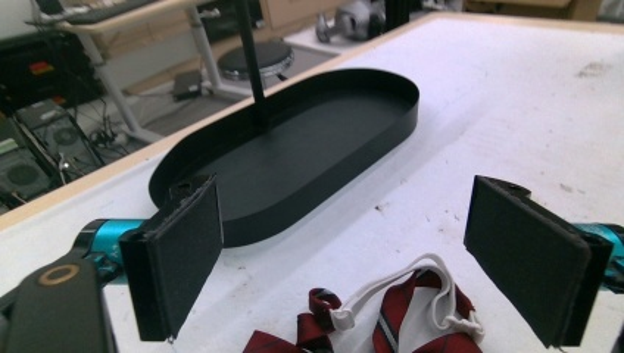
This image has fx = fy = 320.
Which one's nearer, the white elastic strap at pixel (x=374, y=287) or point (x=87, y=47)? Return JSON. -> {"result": "white elastic strap at pixel (x=374, y=287)"}
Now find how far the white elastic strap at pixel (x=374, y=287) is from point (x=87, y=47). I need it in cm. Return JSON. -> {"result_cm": 175.6}
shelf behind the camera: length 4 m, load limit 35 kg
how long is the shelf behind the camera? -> the shelf is 4 m long.
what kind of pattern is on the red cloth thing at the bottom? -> dark and light stripes
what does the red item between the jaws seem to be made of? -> fabric
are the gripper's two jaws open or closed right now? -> the jaws are wide open.
